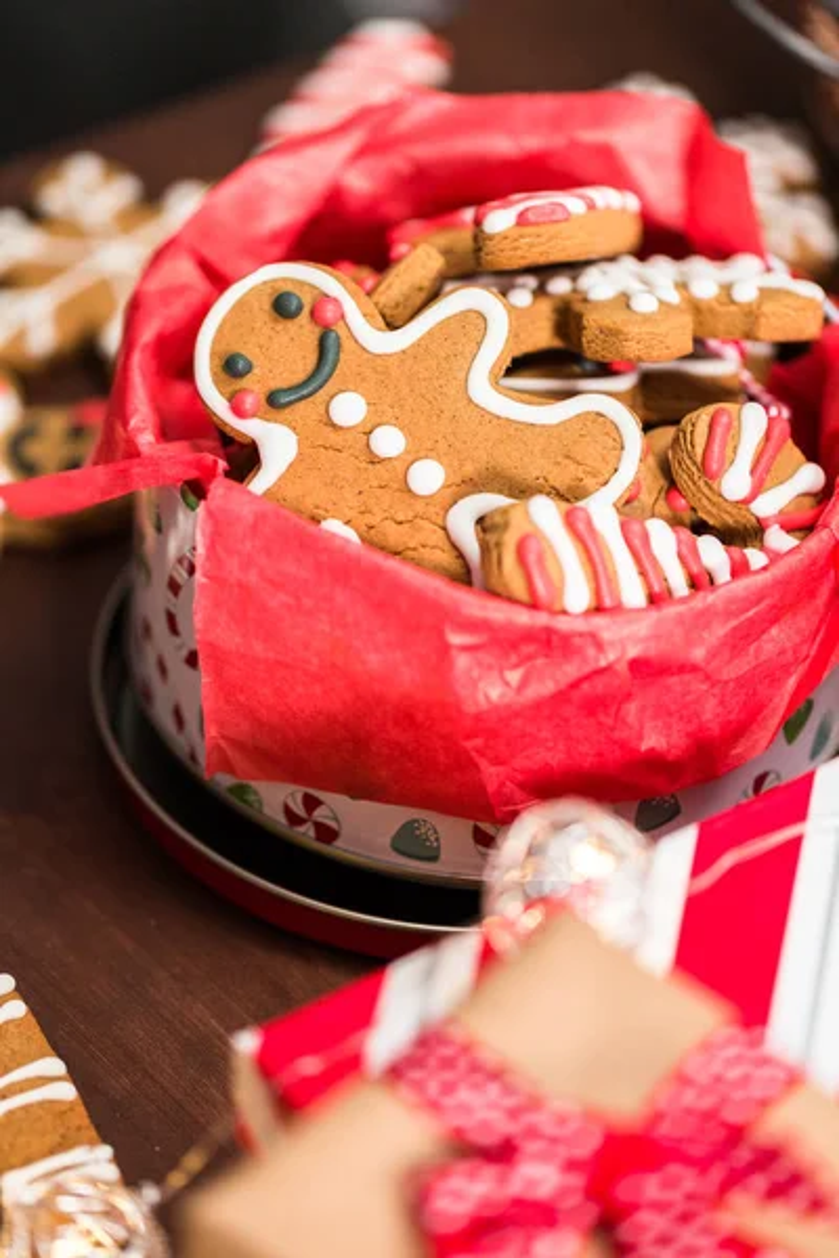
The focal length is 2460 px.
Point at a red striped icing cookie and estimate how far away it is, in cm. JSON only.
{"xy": [598, 558], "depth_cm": 49.8}
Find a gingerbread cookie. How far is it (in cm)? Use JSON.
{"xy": [397, 414], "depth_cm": 53.8}
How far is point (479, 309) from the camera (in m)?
0.546
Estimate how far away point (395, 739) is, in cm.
51.5
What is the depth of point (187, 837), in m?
0.563
